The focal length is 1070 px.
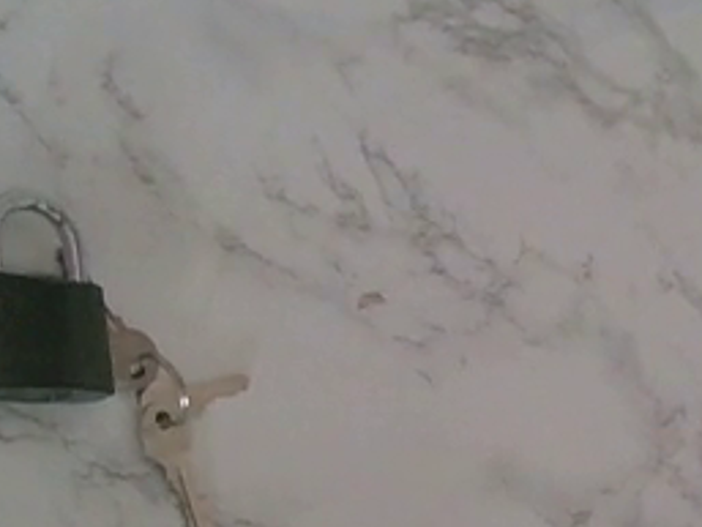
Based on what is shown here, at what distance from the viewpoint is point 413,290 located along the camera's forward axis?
15.03 inches

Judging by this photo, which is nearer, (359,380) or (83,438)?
(83,438)

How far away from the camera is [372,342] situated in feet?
1.175

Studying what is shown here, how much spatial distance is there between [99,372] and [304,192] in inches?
4.48

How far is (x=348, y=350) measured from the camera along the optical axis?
348 mm

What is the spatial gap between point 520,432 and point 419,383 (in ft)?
0.190

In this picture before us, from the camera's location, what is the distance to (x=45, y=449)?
0.262 meters

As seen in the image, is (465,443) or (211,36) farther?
(465,443)

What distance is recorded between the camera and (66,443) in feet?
0.875

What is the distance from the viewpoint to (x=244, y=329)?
0.320 meters

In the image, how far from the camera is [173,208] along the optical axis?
0.316m

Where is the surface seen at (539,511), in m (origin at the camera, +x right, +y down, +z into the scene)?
(0.071, 0.094, 0.394)

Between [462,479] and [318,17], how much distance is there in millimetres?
169

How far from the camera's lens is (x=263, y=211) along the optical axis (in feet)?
1.122

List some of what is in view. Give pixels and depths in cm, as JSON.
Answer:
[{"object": "black padlock", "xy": [36, 318], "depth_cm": 25.9}]

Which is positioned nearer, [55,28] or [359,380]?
[55,28]

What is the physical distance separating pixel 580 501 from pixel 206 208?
0.640 ft

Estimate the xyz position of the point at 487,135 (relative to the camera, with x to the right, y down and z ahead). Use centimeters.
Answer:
(5.8, -5.3, 45.2)
